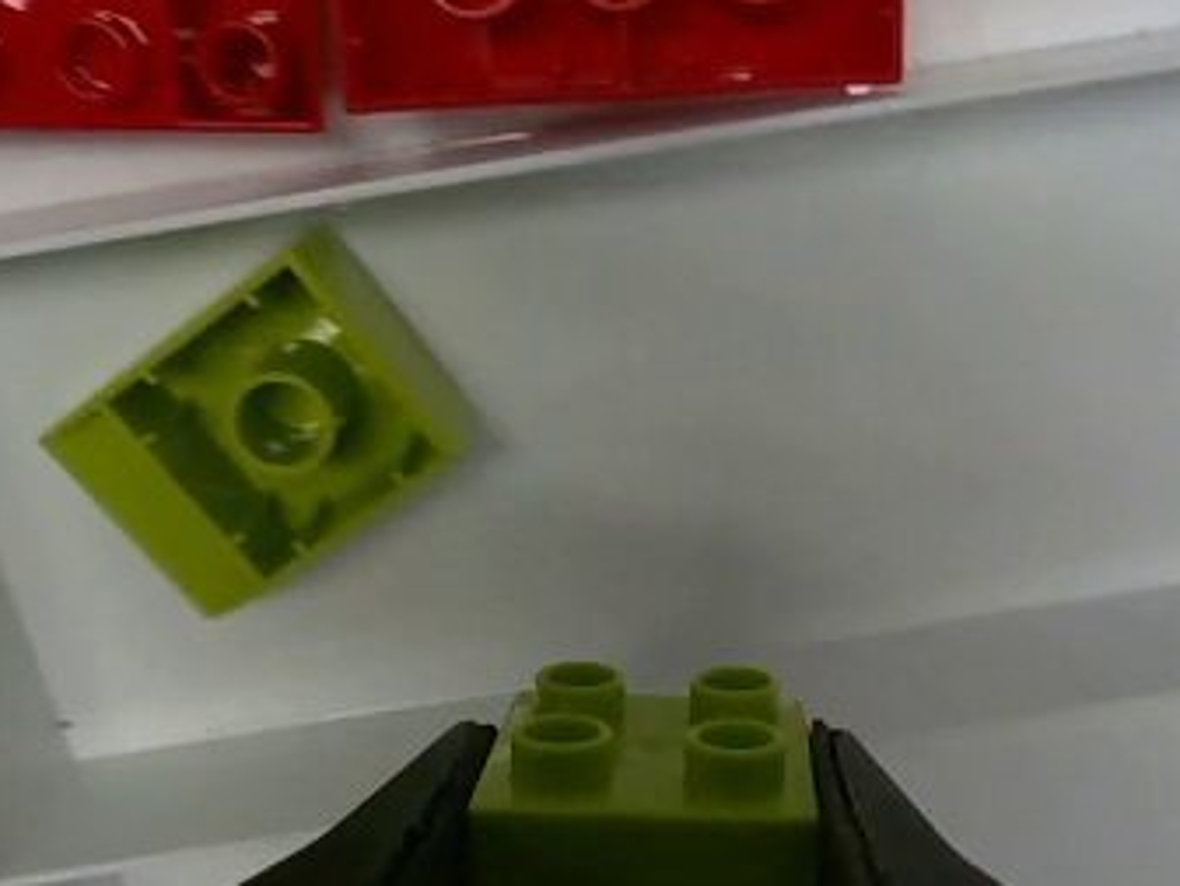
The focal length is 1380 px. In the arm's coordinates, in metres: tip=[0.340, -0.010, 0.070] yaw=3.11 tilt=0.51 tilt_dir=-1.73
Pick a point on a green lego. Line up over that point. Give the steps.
Green lego: pixel (646, 828)
Where the gripper would land: (653, 758)
Offset right in the image ≈ -0.001 m
Offset up in the image ≈ 0.008 m (measured in the arm's xy plane; from this camera angle, the point appears below the landing spot)
Image right, in the arm's axes = (cos(yaw), sin(yaw)) = (cos(3.11), sin(3.11)) = (-1.000, 0.032)
Image up, in the arm's axes = (-sin(yaw), cos(yaw)) = (-0.032, -1.000)
Move = offset right × image right + offset up × image up = -0.001 × (-1.000, 0.032) + 0.008 × (-0.032, -1.000) = (0.001, -0.008) m
Target = tip + move = (0.340, -0.010) + (0.001, -0.008) = (0.341, -0.018) m
Distance to move = √(0.001² + (-0.008)²) = 0.008 m
Lined up already (within 0.02 m)? 0.008 < 0.02, so yes
